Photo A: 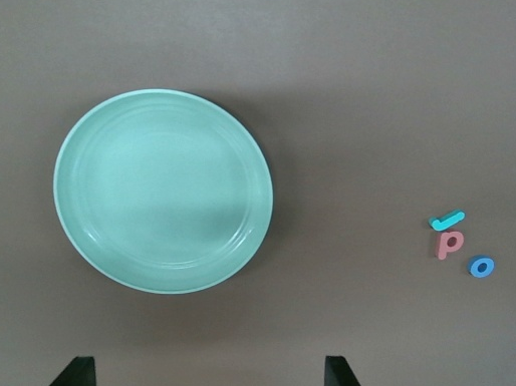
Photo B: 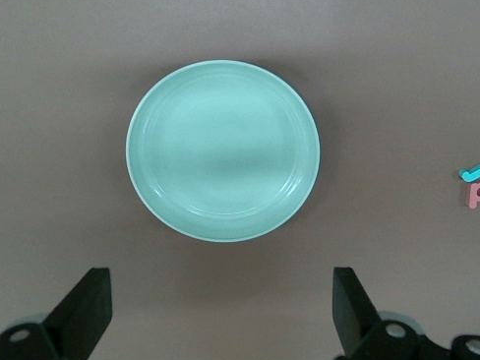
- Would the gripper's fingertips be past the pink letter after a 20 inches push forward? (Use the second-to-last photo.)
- Yes
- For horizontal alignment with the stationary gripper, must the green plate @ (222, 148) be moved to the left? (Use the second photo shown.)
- No
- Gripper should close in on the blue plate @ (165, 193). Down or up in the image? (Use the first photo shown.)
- Up
